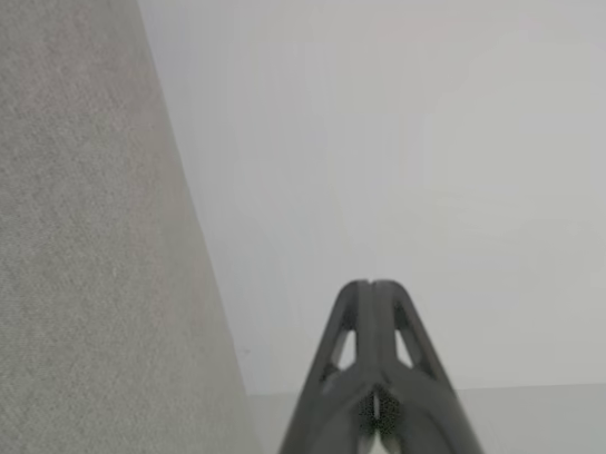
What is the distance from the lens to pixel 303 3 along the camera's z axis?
0.521m

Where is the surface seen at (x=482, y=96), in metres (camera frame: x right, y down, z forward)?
(0.184, -0.135, 0.539)

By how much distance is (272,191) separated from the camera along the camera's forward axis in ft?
2.201

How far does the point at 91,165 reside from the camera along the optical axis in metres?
0.292

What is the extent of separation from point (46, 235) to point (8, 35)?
0.084 metres

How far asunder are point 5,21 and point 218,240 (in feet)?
1.698

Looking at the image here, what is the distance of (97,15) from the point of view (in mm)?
310

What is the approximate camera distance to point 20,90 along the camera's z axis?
24.0 cm

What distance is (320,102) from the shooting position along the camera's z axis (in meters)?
0.576

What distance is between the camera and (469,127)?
561 millimetres

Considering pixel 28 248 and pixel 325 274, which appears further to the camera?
pixel 325 274

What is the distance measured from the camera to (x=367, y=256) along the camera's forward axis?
27.65 inches

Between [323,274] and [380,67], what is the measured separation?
29.9 centimetres

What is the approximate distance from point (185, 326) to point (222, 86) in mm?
288

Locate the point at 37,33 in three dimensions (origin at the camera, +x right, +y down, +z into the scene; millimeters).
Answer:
(-117, -86, 255)

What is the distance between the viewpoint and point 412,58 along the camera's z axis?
0.531 m

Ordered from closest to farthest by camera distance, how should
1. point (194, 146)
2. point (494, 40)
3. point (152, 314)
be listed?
point (152, 314), point (494, 40), point (194, 146)

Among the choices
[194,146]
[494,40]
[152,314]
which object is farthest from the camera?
[194,146]

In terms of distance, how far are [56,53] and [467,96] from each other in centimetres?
39.8

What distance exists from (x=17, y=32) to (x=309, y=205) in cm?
44.0

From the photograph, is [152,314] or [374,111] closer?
[152,314]

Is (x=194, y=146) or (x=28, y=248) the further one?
(x=194, y=146)

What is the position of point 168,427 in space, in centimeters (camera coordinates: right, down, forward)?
(-8.7, 13.3, 37.6)
